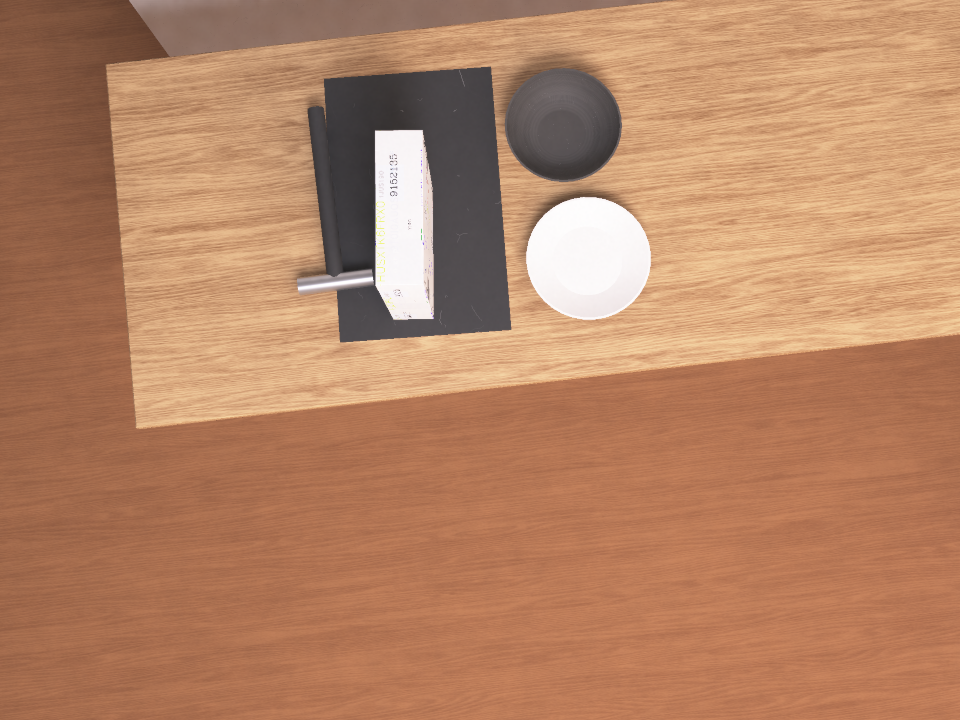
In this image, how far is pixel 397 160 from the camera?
1494 mm

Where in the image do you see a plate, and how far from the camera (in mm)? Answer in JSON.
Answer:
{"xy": [588, 258], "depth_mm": 1773}

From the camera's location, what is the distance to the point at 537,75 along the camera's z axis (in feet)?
5.781

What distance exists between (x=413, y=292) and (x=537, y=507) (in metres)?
1.125

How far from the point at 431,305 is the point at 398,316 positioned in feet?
0.225

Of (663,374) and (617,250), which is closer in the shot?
(617,250)

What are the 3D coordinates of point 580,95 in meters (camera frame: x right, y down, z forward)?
(0.150, -0.394, 1.790)

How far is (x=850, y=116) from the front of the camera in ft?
5.904

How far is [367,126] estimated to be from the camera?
180.0 centimetres

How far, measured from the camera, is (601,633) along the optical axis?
2535 millimetres

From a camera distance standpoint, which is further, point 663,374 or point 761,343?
point 663,374

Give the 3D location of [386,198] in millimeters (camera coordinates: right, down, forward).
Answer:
(-116, -200, 1489)

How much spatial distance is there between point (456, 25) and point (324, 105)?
0.234 m

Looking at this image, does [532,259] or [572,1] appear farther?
[572,1]

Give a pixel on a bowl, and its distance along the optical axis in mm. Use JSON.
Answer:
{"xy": [563, 125], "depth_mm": 1796}

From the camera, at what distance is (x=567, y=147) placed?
1792mm

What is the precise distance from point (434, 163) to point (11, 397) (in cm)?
129.5

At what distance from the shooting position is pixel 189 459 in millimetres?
2579

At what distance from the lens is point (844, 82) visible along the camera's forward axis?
71.08 inches
